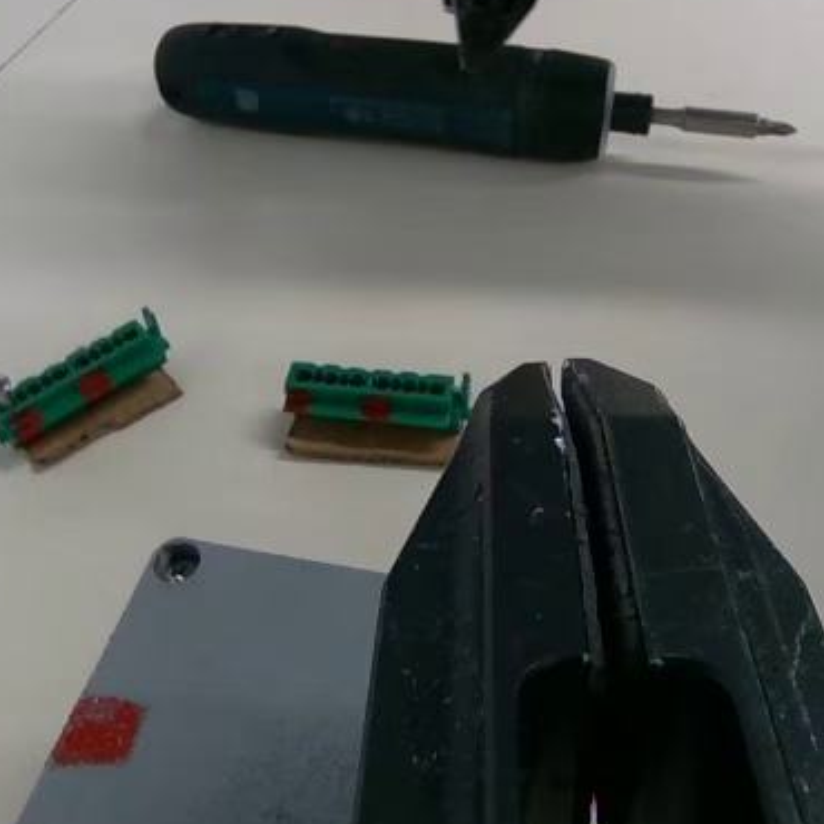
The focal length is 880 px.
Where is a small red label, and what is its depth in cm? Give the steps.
Pixel: (103, 724)
Opposite edges: (63, 731), (139, 731)
Apparent size = 139 - 63 = 76 px
Actual size ~ 1.1 cm
Depth = focal length * actual size / apparent size = 880 * 1.1 / 76 = 12.7 cm
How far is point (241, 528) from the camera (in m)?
0.203
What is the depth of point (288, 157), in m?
0.320
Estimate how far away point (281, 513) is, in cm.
20.7
